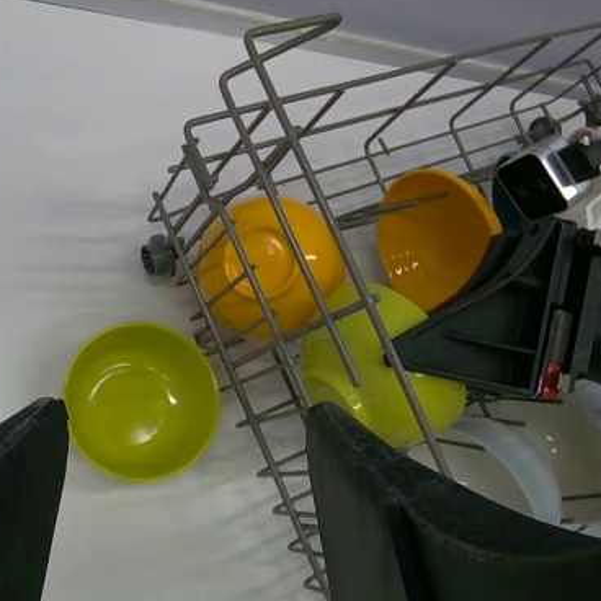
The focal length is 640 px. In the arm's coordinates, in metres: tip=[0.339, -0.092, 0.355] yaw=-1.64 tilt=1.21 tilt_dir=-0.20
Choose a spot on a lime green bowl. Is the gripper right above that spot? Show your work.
Lime green bowl: pixel (141, 397)
Spot straight below the gripper: (55, 494)
Gap right in the picture ~ 0.058 m
Gap up in the picture ~ 0.071 m
Picture right, in the arm's axes = (cos(yaw), sin(yaw)) = (cos(-1.64), sin(-1.64)) = (-0.069, -0.998)
Picture up, in the arm's axes = (-sin(yaw), cos(yaw)) = (0.998, -0.069)
Move = gap right * picture right + gap up * picture up = 0.058 * (-0.069, -0.998) + 0.071 * (0.998, -0.069) = (0.067, -0.063) m
Target = tip + move = (0.339, -0.092) + (0.067, -0.063) = (0.406, -0.155) m
Length of the move = sqrt(0.067**2 + (-0.063)**2) = 0.092 m
Lined up (within 0.02 m)? 0.092 >= 0.02, so no
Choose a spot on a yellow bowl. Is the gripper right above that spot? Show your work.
Yellow bowl: pixel (258, 226)
Spot straight below the gripper: (55, 494)
Gap right in the picture ~ 0.113 m
Gap up in the picture ~ 0.170 m
Picture right, in the arm's axes = (cos(yaw), sin(yaw)) = (cos(-1.64), sin(-1.64)) = (-0.069, -0.998)
Picture up, in the arm's axes = (-sin(yaw), cos(yaw)) = (0.998, -0.069)
Move = gap right * picture right + gap up * picture up = 0.113 * (-0.069, -0.998) + 0.170 * (0.998, -0.069) = (0.162, -0.125) m
Target = tip + move = (0.339, -0.092) + (0.162, -0.125) = (0.501, -0.217) m
Length of the move = sqrt(0.162**2 + (-0.125)**2) = 0.205 m
Lined up (within 0.02 m)? 0.205 >= 0.02, so no
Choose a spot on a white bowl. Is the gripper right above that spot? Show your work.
White bowl: pixel (505, 471)
Spot straight below the gripper: (55, 494)
Gap right in the picture ~ 0.287 m
Gap up in the picture ~ 0.010 m
Picture right, in the arm's axes = (cos(yaw), sin(yaw)) = (cos(-1.64), sin(-1.64)) = (-0.069, -0.998)
Picture up, in the arm's axes = (-sin(yaw), cos(yaw)) = (0.998, -0.069)
Move = gap right * picture right + gap up * picture up = 0.287 * (-0.069, -0.998) + 0.010 * (0.998, -0.069) = (-0.010, -0.287) m
Target = tip + move = (0.339, -0.092) + (-0.010, -0.287) = (0.329, -0.379) m
Length of the move = sqrt((-0.010)**2 + (-0.287)**2) = 0.287 m
Lined up (within 0.02 m)? 0.287 >= 0.02, so no
